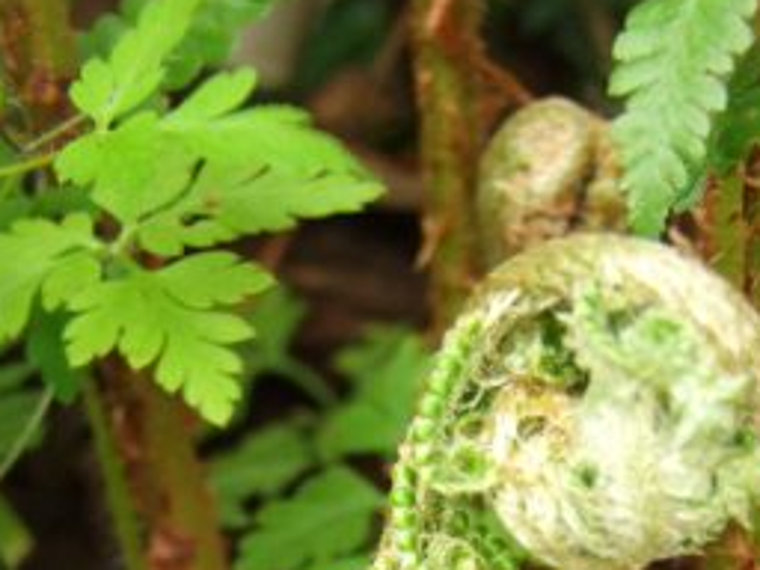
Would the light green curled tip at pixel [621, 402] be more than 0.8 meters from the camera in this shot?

No.

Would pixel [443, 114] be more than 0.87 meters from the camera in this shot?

No.

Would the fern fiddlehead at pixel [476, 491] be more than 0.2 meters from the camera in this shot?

Yes.

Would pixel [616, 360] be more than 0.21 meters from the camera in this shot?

Yes.

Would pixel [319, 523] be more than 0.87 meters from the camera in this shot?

No.

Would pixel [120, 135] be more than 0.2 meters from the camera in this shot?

Yes.

